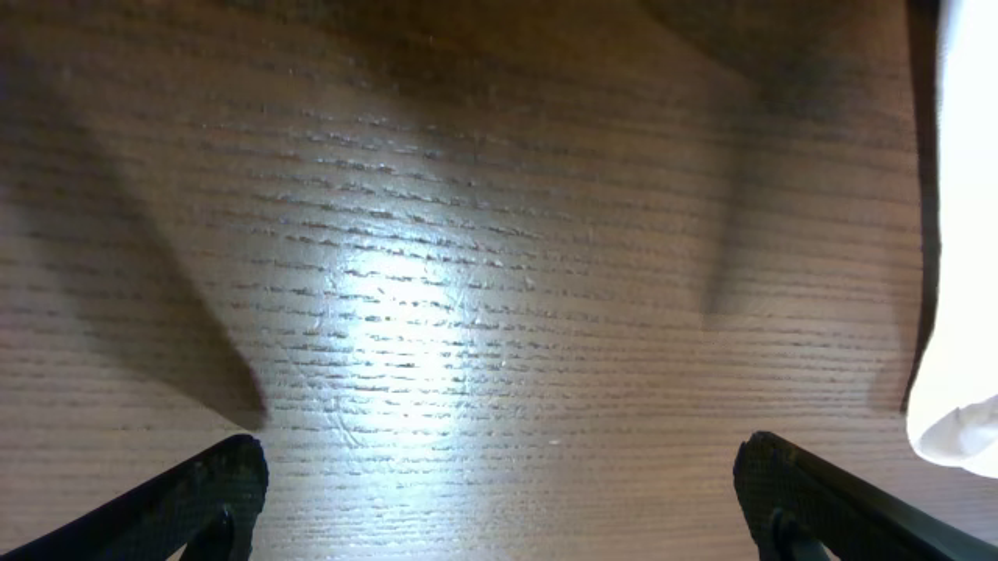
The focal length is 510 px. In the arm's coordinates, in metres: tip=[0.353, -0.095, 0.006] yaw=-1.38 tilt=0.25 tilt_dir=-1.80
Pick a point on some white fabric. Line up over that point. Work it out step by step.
White fabric: at (955, 391)
Spot straight below the gripper: (481, 396)
Offset right in the picture: about 0.142 m
Offset up in the picture: about -0.025 m
Picture right, in the arm's axes = (cos(yaw), sin(yaw)) = (cos(-1.38), sin(-1.38)) = (0.190, -0.982)
Picture up, in the arm's axes = (-sin(yaw), cos(yaw)) = (0.982, 0.190)
Move = offset right * picture right + offset up * picture up = 0.142 * (0.190, -0.982) + (-0.025) * (0.982, 0.190) = (0.002, -0.144) m
Target = tip + move = (0.353, -0.095) + (0.002, -0.144) = (0.355, -0.239) m
Length of the move = sqrt(0.002^2 + (-0.144)^2) = 0.144 m
Lined up to begin with (within 0.02 m)? 0.144 >= 0.02, so no
